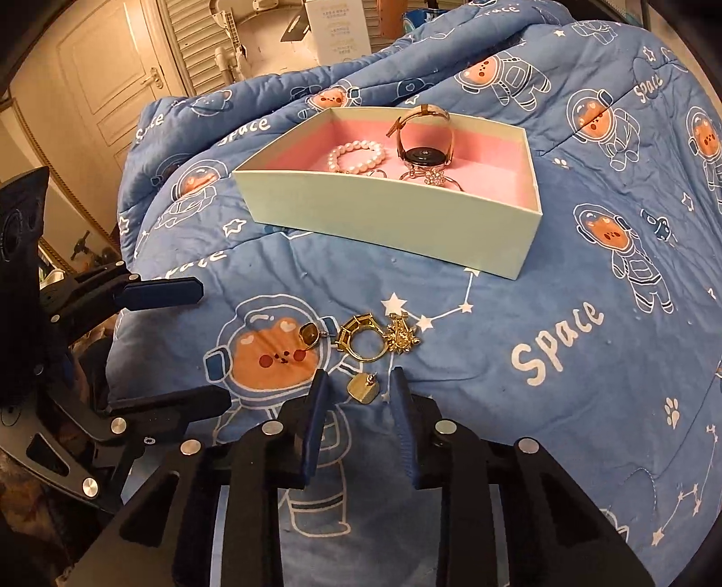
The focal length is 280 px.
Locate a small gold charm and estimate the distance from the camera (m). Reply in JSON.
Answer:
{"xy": [362, 388], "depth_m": 0.121}

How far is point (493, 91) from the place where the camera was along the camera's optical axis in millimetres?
218

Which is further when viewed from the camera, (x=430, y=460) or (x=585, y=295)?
(x=585, y=295)

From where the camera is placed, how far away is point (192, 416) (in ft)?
0.30

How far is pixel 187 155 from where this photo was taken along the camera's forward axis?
0.28m

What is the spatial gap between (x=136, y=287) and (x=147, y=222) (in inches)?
8.20

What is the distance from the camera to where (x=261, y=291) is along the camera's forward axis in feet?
0.53

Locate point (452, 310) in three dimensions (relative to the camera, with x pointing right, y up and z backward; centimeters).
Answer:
(4.8, -0.3, -13.9)

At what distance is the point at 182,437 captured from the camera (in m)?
0.08

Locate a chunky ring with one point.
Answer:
(361, 343)

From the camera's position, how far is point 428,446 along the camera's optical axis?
7.1 cm

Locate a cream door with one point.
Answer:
(108, 81)

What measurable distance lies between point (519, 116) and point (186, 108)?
0.41 metres

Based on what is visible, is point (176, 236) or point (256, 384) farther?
point (176, 236)

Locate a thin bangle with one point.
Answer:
[431, 179]

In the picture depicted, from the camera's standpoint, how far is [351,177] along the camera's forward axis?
0.447ft

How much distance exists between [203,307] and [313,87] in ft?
1.06

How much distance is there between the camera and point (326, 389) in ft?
0.35

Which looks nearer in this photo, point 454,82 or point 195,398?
point 195,398

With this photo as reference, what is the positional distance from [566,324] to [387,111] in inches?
9.35

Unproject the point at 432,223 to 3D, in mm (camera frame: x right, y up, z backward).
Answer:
(38, 43, -139)

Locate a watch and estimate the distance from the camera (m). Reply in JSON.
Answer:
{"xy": [424, 135], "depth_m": 0.227}

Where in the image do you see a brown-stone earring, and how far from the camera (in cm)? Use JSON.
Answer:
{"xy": [308, 334], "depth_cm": 13.9}
